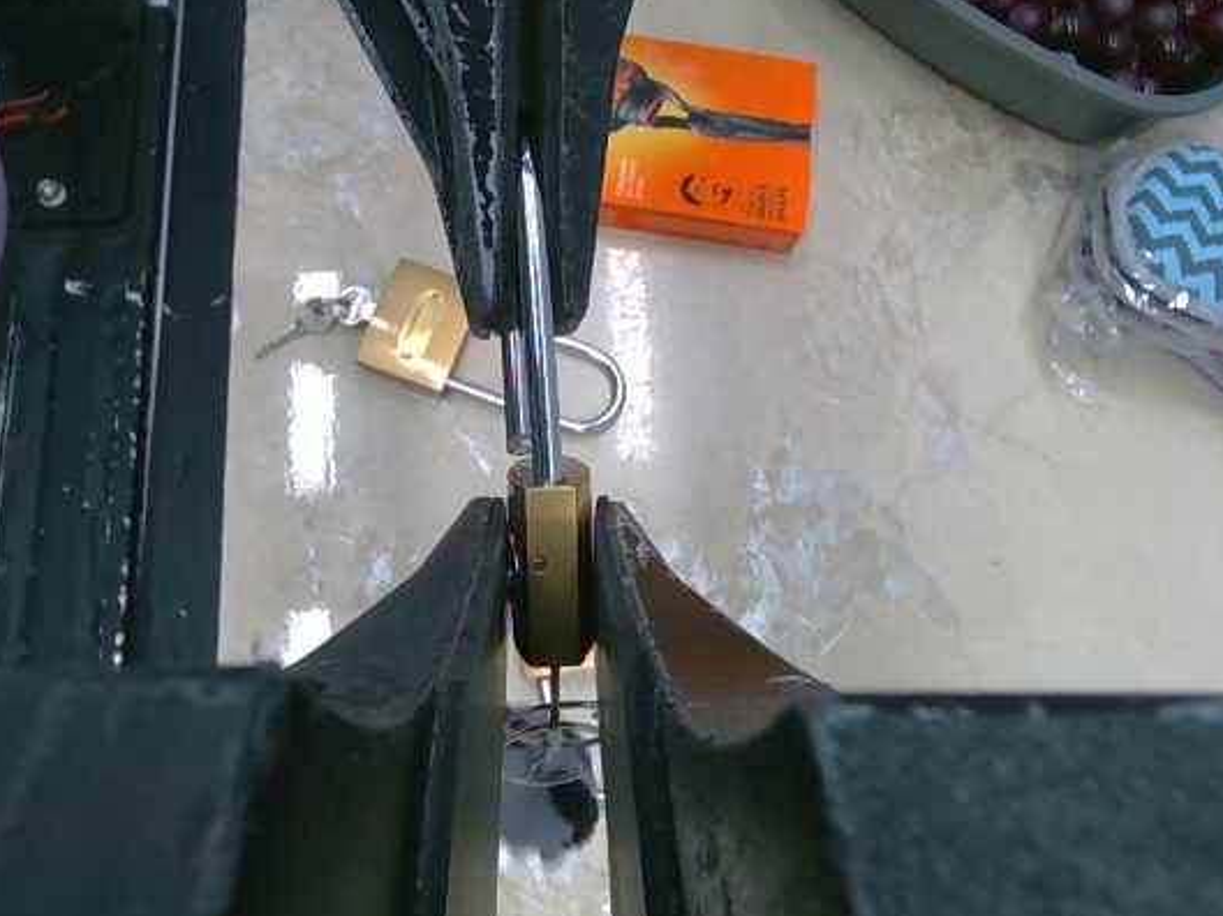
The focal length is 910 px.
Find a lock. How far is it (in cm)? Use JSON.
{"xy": [417, 331], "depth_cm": 43.1}
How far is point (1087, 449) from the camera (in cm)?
44.4
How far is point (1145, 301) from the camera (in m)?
0.416
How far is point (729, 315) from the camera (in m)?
0.455
